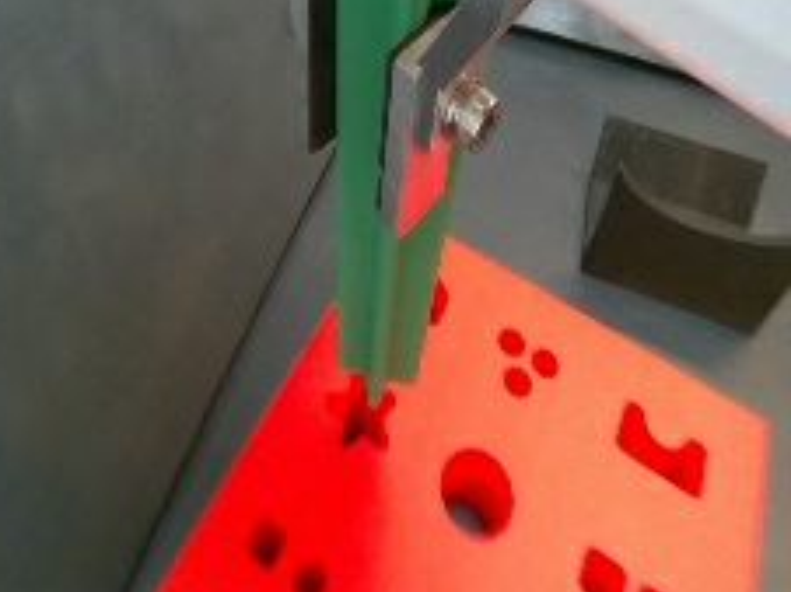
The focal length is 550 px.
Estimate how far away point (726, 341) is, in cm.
37.8
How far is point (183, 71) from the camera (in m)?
0.37
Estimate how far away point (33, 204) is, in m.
0.29
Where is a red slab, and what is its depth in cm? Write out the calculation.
Location: (610, 502)
Endpoints: (229, 478), (764, 478)
Size in the image = 764 - 229 = 535 px
Real size ~ 27.1 cm
Depth = focal length * real size / size in the image = 550 * 27.1 / 535 = 27.9 cm
